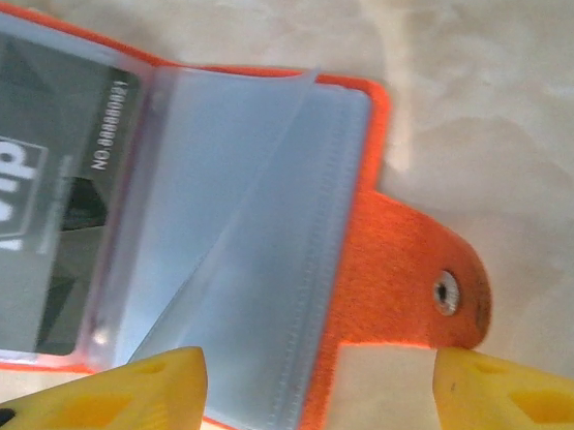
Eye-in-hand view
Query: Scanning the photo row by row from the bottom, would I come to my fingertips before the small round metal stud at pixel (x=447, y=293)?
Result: Yes.
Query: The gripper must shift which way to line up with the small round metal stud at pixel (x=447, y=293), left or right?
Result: I'd say right.
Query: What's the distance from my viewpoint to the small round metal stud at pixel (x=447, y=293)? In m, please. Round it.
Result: Its depth is about 0.10 m.
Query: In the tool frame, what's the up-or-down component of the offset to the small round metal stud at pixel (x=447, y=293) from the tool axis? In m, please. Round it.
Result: Shift 0.01 m up to line up.
